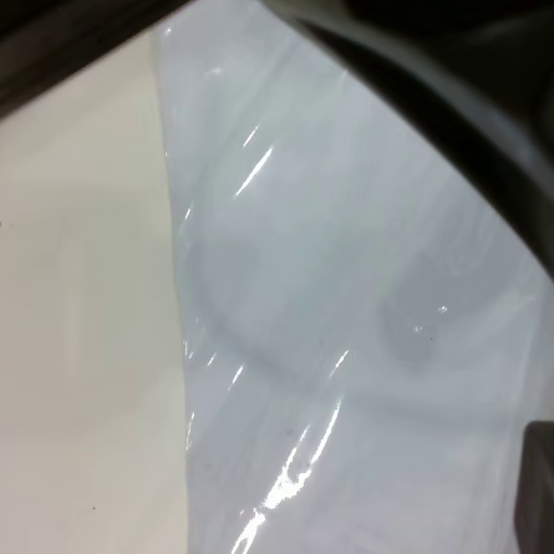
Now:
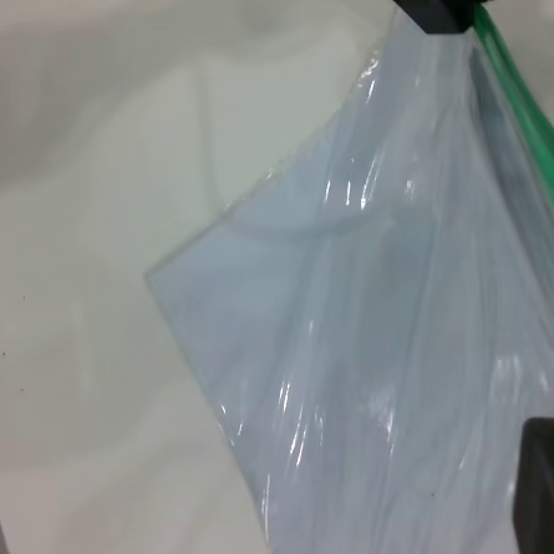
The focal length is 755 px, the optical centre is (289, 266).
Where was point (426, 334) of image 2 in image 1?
[542, 337]
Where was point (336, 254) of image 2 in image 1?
[423, 216]
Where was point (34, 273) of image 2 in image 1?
[23, 197]
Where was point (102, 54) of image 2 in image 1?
out of view
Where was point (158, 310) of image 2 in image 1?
[180, 263]
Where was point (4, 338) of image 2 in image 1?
out of view
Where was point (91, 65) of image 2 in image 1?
out of view
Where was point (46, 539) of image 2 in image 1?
[25, 534]
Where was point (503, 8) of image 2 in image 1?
out of view
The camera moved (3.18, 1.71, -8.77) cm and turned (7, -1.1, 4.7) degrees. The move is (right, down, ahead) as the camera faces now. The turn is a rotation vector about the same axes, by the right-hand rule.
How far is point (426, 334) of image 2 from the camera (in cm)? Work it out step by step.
In image 1: (542, 337)
Lens distortion: small
With the camera's turn undone = (542, 337) rotated by (-7, 1.1, -4.7) degrees = (572, 410)
Disparity in x = 572 − 426 = 146 px
Pixels from centre = 572 − 289 = 283 px
Depth = (focal length × move right − pixels from centre × move ahead) / disparity = (755 × 3.18 − 283 × (-8.77)) / 146 = (2400.9 − (-2481.91)) / 146 = 4882.81 / 146 = 33.4 cm
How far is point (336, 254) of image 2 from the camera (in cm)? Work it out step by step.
In image 1: (423, 216)
Lens distortion: small
With the camera's turn undone = (423, 216) rotated by (-7, 1.1, -4.7) degrees = (437, 297)
Disparity in x = 437 − 336 = 101 px
Pixels from centre = 437 − 289 = 148 px
Depth = (focal length × move right − pixels from centre × move ahead) / disparity = (755 × 3.18 − 148 × (-8.77)) / 101 = (2400.9 − (-1297.96)) / 101 = 3698.86 / 101 = 36.6 cm
